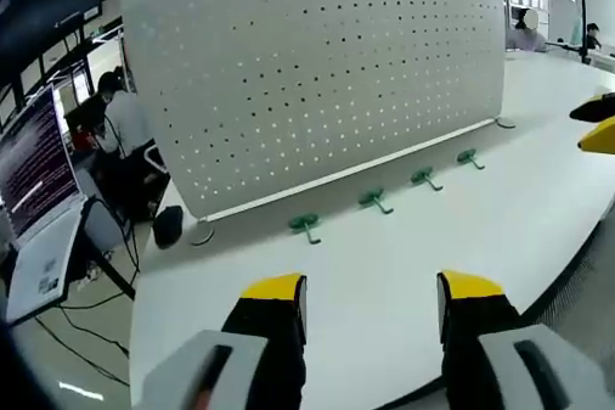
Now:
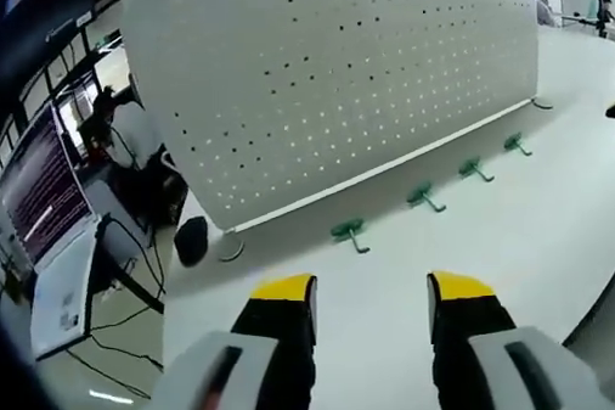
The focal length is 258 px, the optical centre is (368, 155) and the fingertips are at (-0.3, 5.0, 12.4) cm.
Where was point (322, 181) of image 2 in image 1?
[286, 181]
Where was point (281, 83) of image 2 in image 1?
[261, 90]
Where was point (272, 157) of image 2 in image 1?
[244, 155]
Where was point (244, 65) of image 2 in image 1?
[232, 71]
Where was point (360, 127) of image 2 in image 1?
[324, 134]
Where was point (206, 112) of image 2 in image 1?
[192, 110]
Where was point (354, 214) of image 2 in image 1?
[309, 210]
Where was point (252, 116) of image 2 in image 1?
[230, 117]
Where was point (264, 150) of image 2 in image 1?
[237, 148]
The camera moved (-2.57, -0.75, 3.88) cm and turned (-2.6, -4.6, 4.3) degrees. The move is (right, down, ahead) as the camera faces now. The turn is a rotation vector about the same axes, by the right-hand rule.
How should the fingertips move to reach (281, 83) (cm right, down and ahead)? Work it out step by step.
Match in image 1: (261, 90)
Lens distortion: small
Without the rotation = (261, 90) rotated by (2.6, 4.6, -4.3) degrees = (279, 87)
Disparity in y = 87 - 83 = 4 px, too small to triangulate
Depth by eye ≈ 29.3 cm
Right of the camera ≈ -10.7 cm
Down from the camera ≈ -8.7 cm
Offset = (right, down, depth) - fingertips = (-10.7, -8.7, 29.3) - (-0.3, 5.0, 12.4) = (-10.4, -13.7, 16.9) cm
Is that point where the fingertips would close? no
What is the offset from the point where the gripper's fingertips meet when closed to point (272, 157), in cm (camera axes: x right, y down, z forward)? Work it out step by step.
Match in image 1: (244, 155)
Lens distortion: small
Without the rotation = (244, 155) rotated by (2.6, 4.6, -4.3) degrees = (268, 152)
Disparity in y = 152 - 157 = -5 px, too small to triangulate
Depth by eye ≈ 33.1 cm
Right of the camera ≈ -12.9 cm
Down from the camera ≈ 0.3 cm
Offset = (right, down, depth) - fingertips = (-12.9, 0.3, 33.1) - (-0.3, 5.0, 12.4) = (-12.6, -4.7, 20.7) cm
Is that point where the fingertips would close? no
